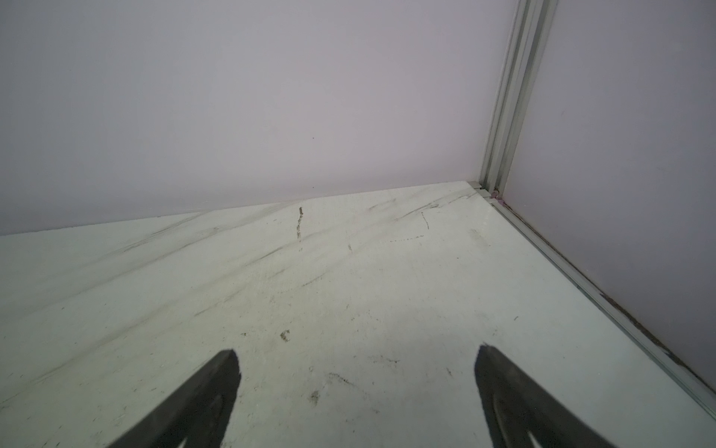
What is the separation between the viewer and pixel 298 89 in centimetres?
34.4

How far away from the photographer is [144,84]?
0.319 meters

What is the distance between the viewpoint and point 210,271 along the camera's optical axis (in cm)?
28.7

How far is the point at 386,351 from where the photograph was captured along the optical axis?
207 mm

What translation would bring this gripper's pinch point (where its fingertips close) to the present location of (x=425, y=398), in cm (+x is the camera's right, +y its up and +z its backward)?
(5.2, -7.1, -8.4)

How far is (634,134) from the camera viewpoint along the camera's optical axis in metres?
0.238

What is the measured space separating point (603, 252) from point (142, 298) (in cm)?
50.0

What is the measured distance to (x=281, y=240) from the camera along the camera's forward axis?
324mm

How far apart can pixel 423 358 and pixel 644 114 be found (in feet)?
0.944

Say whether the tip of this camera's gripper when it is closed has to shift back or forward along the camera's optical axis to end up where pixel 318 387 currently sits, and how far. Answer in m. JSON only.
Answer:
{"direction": "forward", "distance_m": 0.093}

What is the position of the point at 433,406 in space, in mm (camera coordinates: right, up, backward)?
(55, -123, -175)

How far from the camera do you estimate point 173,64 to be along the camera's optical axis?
312mm

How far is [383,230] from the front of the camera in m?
0.331

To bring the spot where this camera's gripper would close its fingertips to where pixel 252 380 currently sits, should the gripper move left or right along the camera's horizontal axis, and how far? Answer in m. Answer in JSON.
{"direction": "left", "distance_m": 0.077}

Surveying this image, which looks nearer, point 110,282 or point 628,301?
point 628,301

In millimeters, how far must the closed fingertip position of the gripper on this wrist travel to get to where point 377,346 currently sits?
128

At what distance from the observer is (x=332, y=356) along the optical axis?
205 mm

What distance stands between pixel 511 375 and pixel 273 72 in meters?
0.371

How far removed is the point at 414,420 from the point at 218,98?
39.3 cm

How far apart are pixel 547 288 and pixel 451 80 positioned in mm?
282

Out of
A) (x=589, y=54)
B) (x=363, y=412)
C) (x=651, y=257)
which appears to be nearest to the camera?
(x=363, y=412)

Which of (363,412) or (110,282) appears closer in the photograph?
(363,412)

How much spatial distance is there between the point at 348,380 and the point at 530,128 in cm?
38.1

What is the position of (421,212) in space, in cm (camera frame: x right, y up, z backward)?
(9.6, 0.6, -35.9)

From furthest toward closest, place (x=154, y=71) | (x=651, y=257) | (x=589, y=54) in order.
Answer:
(x=154, y=71) > (x=589, y=54) > (x=651, y=257)

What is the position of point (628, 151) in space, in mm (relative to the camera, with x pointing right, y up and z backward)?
(268, 59, -244)

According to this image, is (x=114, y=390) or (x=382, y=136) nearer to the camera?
(x=114, y=390)
